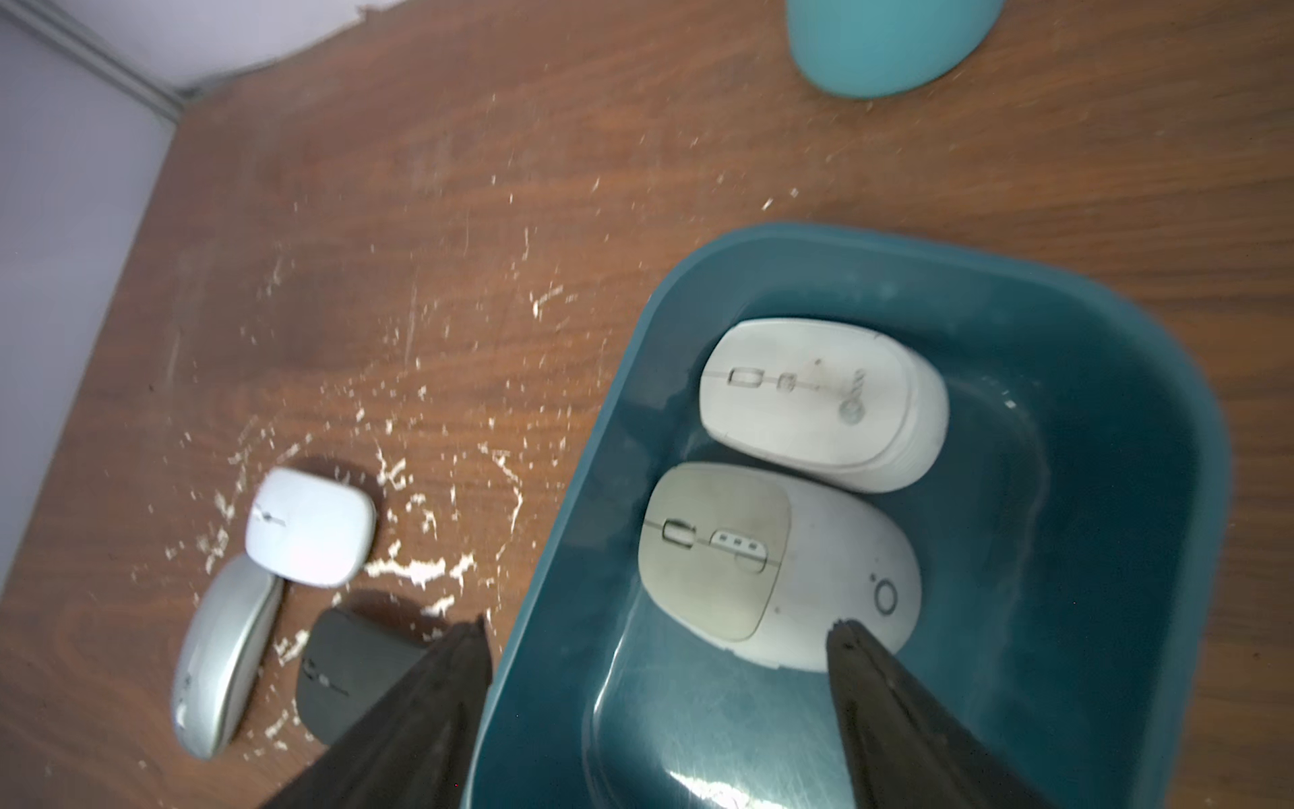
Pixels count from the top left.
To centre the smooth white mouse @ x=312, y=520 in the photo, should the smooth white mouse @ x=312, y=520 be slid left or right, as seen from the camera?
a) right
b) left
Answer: a
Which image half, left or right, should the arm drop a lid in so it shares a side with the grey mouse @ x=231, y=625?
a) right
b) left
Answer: b
